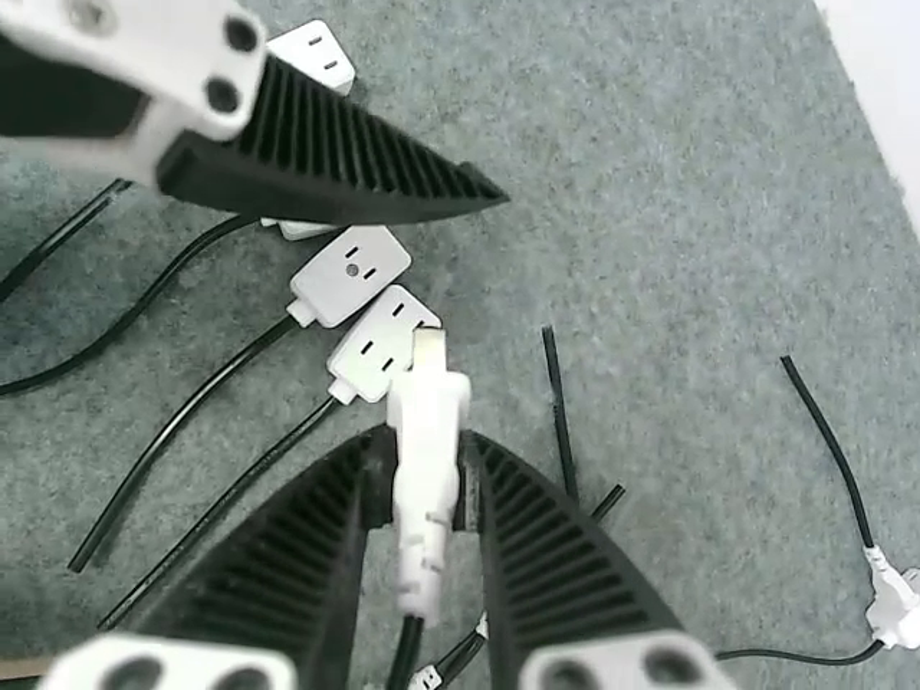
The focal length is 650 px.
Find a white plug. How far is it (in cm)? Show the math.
Location: (893, 614)
Edge pixels: (891, 567), (891, 647)
Size in the image = 647 - 567 = 80 px
Real size ~ 5.1 cm
Distance from the camera = focal length * real size / size in the image = 650 * 5.1 / 80 = 41.4 cm
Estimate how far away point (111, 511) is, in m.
0.259
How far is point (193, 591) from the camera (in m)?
0.086
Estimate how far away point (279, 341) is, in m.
0.290
